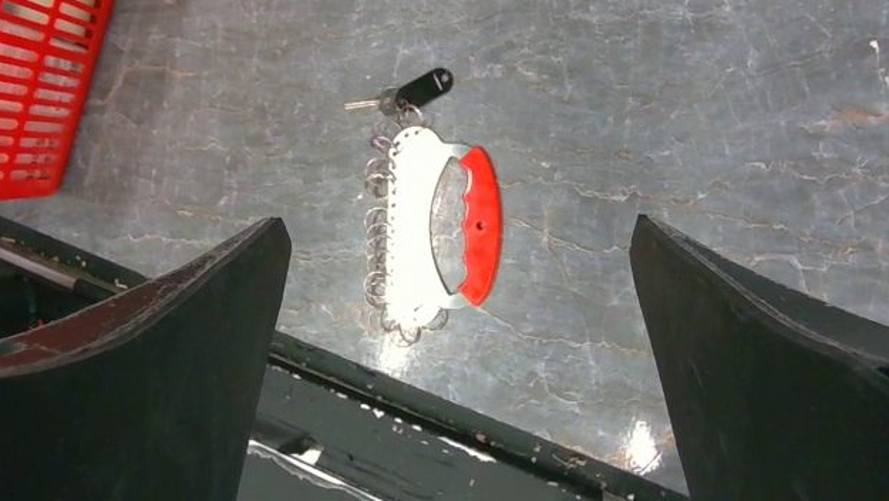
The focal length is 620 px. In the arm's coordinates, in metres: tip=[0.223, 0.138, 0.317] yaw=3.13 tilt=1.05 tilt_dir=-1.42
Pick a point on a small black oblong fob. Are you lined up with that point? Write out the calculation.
Small black oblong fob: at (430, 87)
Spot straight below the gripper: (579, 242)
Error right in the picture ≈ -0.111 m
Error up in the picture ≈ 0.123 m
Picture right, in the arm's axes = (cos(yaw), sin(yaw)) = (cos(3.13), sin(3.13)) = (-1.000, 0.012)
Picture up, in the arm's axes = (-sin(yaw), cos(yaw)) = (-0.012, -1.000)
Move = error right × picture right + error up × picture up = -0.111 × (-1.000, 0.012) + 0.123 × (-0.012, -1.000) = (0.110, -0.124) m
Target = tip + move = (0.223, 0.138) + (0.110, -0.124) = (0.333, 0.014) m
Distance to move = √(0.110² + (-0.124)²) = 0.166 m
Lined up (within 0.02 m)? 0.166 ≥ 0.02, so no
